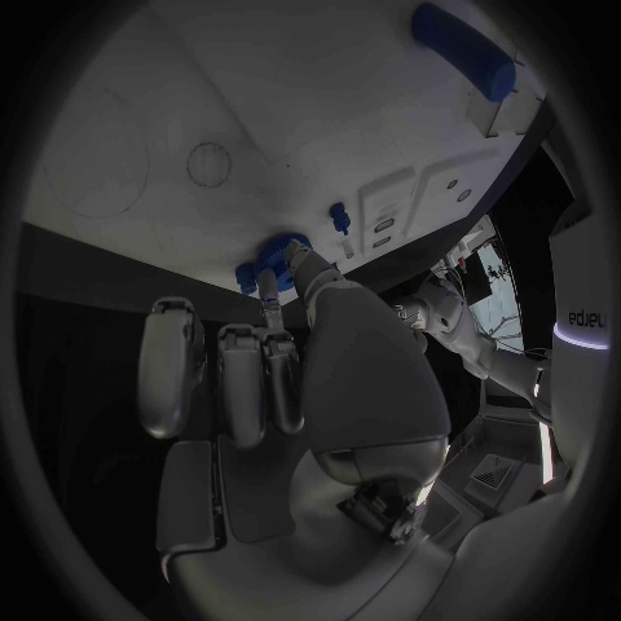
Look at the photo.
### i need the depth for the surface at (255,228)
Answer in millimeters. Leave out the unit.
126

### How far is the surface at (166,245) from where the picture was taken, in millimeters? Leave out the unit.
97

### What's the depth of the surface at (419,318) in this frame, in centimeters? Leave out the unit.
32

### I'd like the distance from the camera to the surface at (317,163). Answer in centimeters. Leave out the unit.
9

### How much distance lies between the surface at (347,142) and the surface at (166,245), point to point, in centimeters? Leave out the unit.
13

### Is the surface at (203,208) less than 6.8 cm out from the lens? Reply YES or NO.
NO.

